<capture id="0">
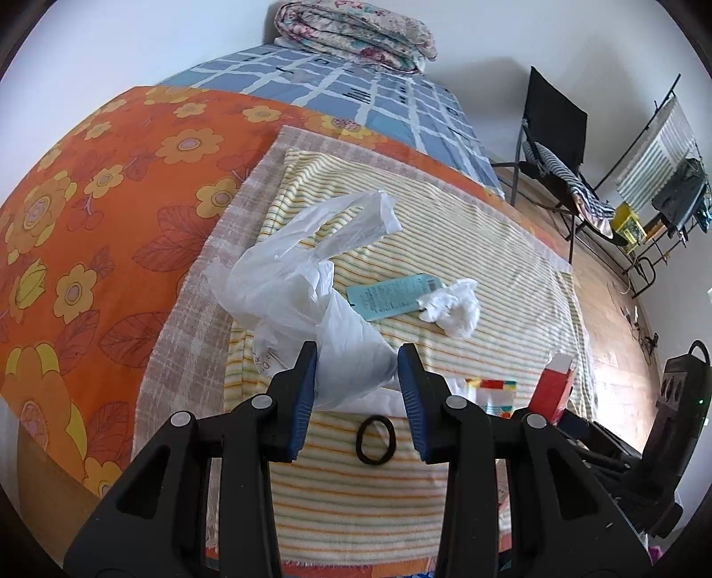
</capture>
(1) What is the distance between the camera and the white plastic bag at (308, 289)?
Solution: 11.7 cm.
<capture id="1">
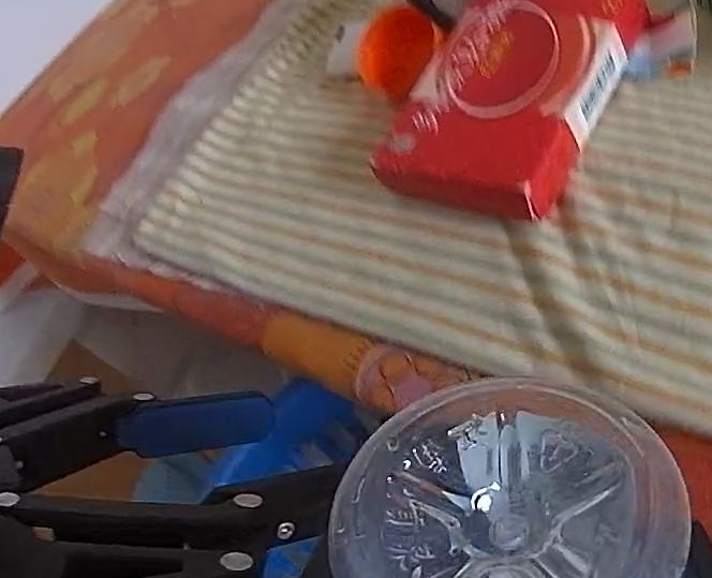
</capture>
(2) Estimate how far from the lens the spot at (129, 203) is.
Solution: 40.5 cm.
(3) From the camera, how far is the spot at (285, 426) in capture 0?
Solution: 6.7 cm.
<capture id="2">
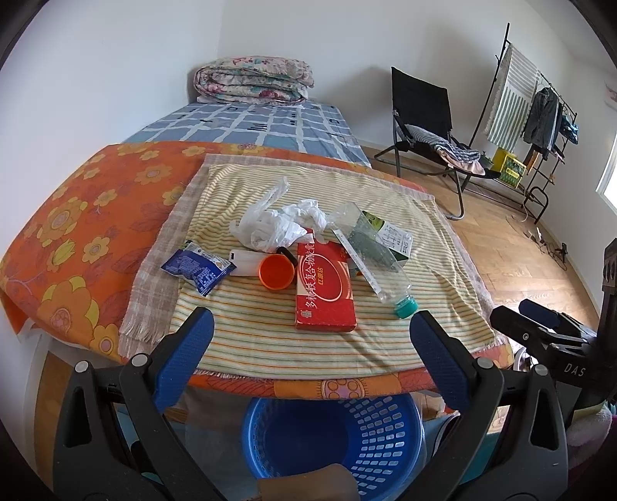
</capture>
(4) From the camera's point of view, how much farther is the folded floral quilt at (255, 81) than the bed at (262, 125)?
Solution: 24.1 cm.
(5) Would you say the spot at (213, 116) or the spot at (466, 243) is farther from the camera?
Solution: The spot at (466, 243).
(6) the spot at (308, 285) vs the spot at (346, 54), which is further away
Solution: The spot at (346, 54).
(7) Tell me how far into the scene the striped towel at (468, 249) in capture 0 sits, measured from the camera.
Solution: 35.9 cm.
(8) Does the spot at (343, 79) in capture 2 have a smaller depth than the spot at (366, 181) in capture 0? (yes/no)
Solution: No.
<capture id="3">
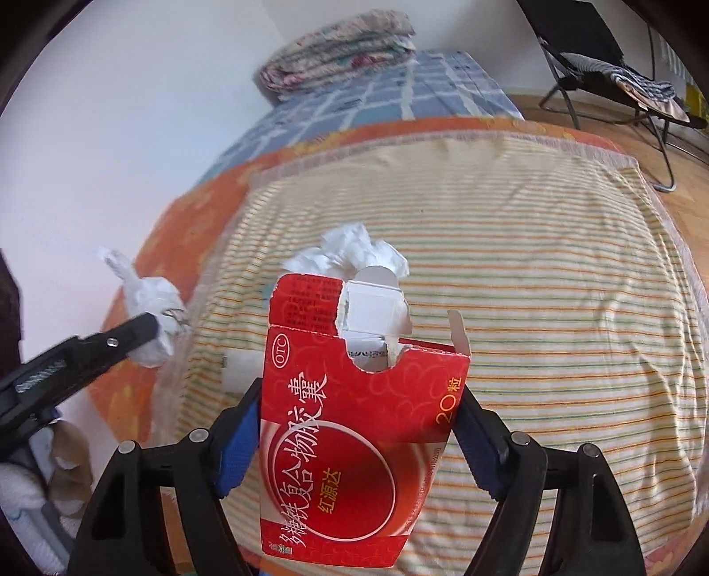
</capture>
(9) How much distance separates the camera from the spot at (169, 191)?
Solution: 69.5 cm.
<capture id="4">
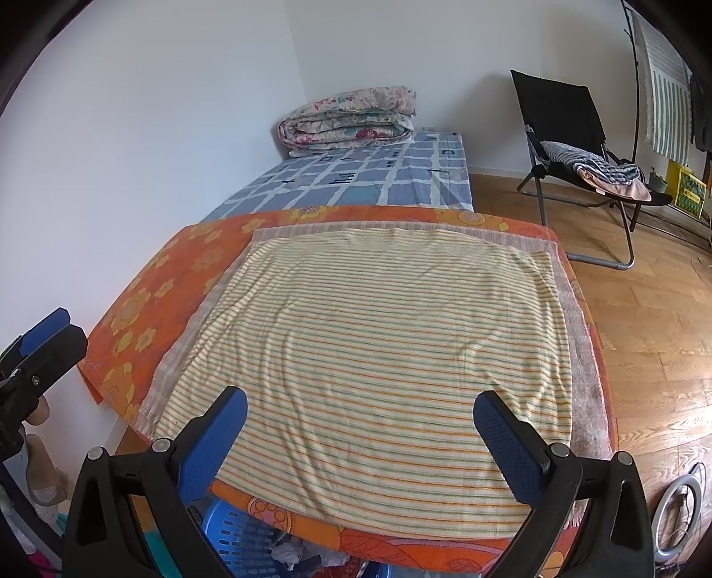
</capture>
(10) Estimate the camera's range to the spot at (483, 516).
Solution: 18.4 cm.
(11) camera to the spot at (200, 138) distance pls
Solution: 83.6 cm.
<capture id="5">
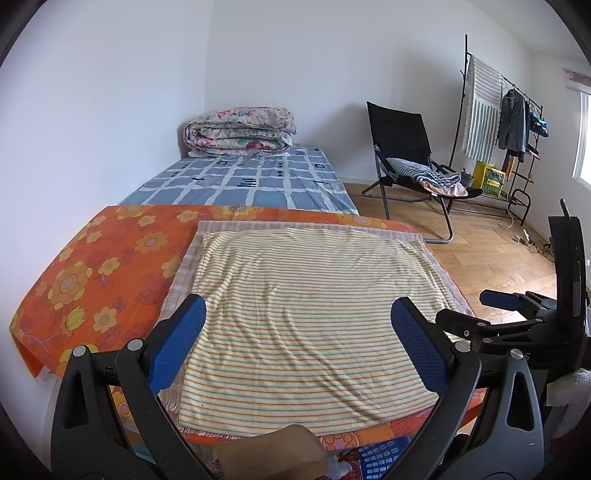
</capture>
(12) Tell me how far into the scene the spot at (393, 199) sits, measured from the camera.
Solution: 178.7 cm.
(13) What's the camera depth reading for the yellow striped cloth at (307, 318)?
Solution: 37.2 cm.
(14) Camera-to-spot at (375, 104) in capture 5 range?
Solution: 163.7 cm.
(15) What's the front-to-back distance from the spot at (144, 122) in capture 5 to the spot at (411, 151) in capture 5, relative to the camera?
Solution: 65.2 cm.
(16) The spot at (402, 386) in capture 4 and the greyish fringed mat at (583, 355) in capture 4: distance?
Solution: 25.9 cm.
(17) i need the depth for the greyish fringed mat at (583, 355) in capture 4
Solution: 27.5 cm.
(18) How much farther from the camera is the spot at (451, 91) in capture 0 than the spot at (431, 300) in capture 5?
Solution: 90.6 cm.
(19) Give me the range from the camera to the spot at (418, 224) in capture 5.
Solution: 145.6 cm.
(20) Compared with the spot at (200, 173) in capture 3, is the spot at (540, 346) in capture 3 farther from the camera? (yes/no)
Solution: No.
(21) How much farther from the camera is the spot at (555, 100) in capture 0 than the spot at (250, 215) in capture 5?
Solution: 37.0 cm.
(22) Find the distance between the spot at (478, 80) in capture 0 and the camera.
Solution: 122.4 cm.
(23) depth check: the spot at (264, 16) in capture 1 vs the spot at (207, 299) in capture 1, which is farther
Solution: The spot at (264, 16) in capture 1.
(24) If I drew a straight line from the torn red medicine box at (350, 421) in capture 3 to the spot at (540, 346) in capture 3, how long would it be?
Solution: 15.0 cm.
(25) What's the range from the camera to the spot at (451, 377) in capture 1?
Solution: 23.0 cm.
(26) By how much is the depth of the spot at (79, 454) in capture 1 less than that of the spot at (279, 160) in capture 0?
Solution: 13.2 cm.
